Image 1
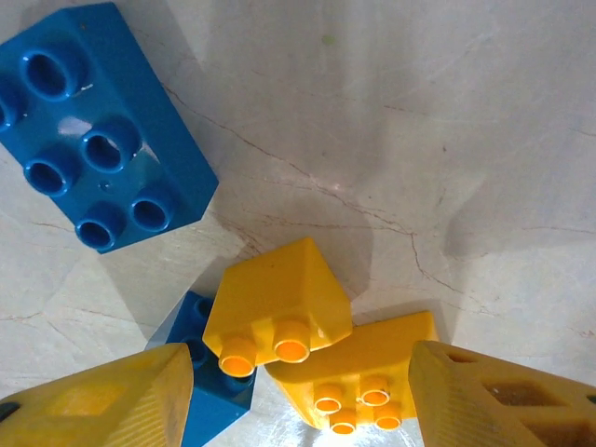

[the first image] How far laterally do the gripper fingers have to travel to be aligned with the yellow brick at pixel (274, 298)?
left: 0.006 m
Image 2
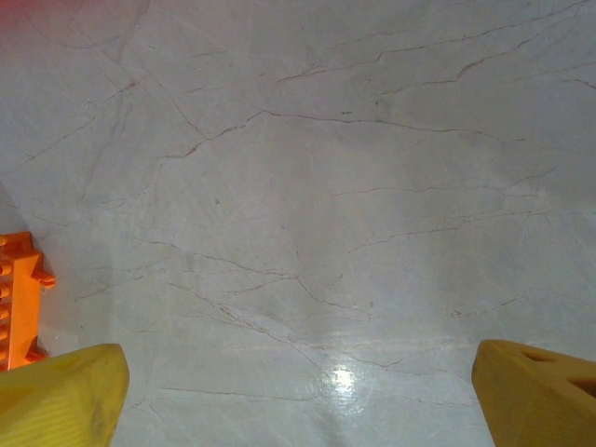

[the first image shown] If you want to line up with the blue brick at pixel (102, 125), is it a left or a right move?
left
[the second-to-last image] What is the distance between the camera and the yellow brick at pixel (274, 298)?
~0.096 m
